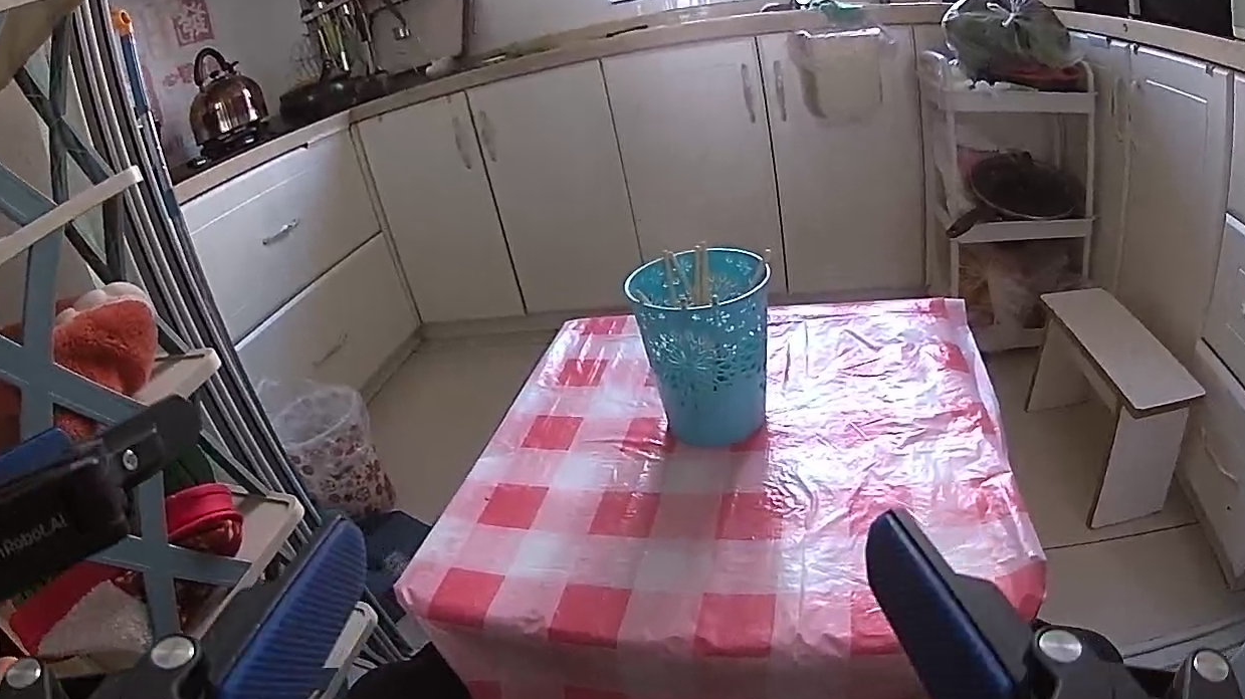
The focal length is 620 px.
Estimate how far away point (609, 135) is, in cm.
146.5
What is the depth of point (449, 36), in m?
1.81
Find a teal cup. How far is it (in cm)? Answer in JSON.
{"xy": [700, 344], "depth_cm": 52.7}
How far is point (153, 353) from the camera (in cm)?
39.1
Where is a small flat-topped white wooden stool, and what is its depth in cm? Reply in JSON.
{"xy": [1119, 400], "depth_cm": 71.1}
